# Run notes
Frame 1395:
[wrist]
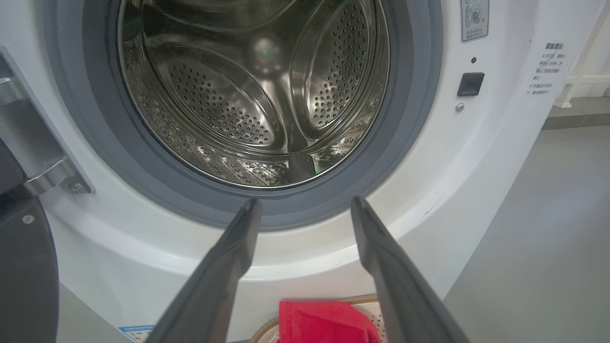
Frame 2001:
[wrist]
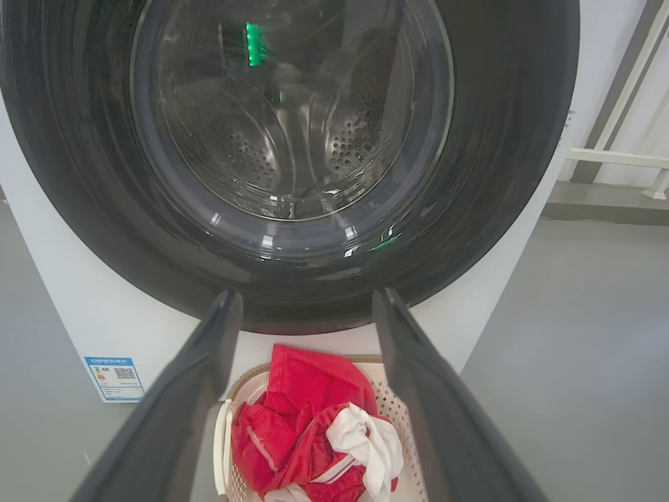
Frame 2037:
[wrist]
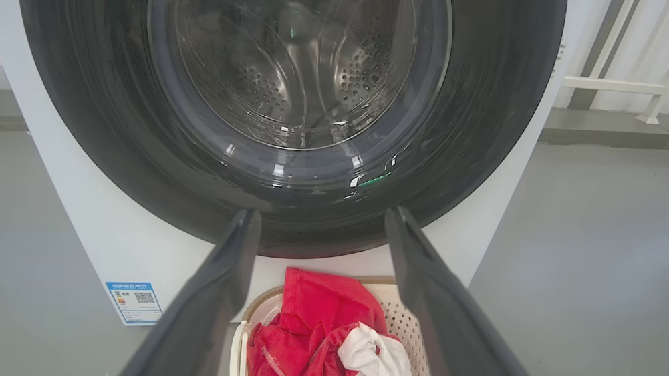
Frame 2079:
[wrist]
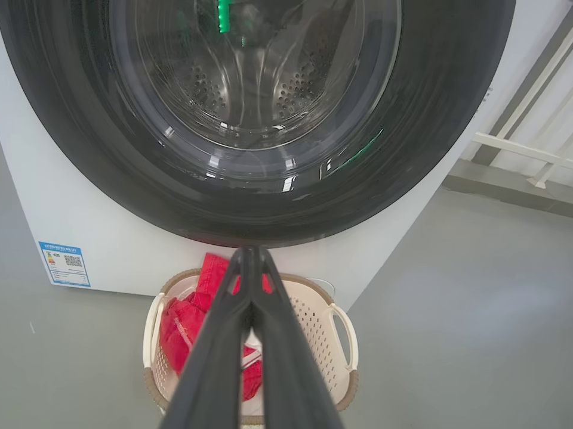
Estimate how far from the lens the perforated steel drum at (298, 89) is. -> Approximately 373 millimeters.
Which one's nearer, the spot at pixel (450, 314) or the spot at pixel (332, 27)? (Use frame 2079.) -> The spot at pixel (332, 27).
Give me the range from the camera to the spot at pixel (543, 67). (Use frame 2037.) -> Approximately 321 millimeters.
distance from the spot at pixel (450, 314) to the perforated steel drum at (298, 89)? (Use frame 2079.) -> Approximately 749 millimeters.
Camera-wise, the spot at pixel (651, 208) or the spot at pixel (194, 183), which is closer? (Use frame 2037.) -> The spot at pixel (194, 183).
